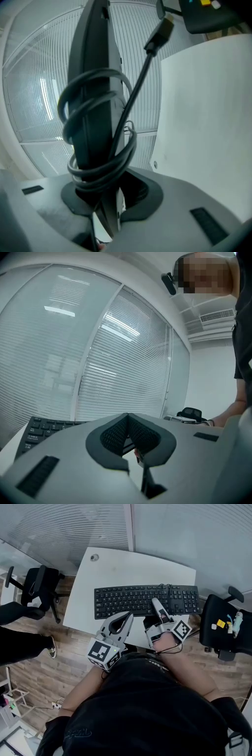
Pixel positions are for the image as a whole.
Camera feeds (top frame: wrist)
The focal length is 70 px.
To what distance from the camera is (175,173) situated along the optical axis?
1.042 feet

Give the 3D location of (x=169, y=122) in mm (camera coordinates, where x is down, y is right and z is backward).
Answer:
(-19, 228, -375)

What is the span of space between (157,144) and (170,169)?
0.189m

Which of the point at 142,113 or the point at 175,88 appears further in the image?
the point at 142,113

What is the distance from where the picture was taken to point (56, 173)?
1.930ft

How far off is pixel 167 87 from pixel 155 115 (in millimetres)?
184

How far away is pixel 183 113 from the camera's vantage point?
0.901ft

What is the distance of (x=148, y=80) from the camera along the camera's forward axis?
0.381 m

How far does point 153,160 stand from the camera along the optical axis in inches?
22.78

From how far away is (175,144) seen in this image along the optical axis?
334mm

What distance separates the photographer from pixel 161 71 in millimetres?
362

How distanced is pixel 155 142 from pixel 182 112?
1.059 feet

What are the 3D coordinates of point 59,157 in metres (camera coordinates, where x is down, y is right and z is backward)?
(0.301, -0.609, -0.504)

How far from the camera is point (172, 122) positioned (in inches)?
13.78

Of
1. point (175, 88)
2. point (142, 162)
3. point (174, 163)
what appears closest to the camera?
point (175, 88)

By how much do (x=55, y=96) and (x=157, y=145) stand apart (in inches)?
30.14

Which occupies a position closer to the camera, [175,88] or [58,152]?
[175,88]
